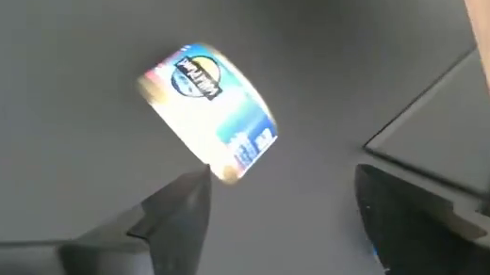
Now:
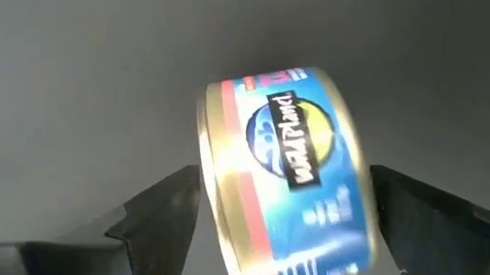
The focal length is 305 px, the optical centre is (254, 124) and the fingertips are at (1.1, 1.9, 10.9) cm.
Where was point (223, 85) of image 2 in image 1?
[146, 73]
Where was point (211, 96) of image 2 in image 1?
[142, 80]
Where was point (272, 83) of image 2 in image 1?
[173, 58]
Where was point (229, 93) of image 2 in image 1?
[152, 74]
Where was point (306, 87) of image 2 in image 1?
[193, 50]
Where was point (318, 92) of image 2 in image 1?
[200, 50]
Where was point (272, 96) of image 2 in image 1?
[177, 63]
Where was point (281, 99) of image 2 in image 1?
[182, 62]
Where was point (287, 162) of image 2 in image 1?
[200, 88]
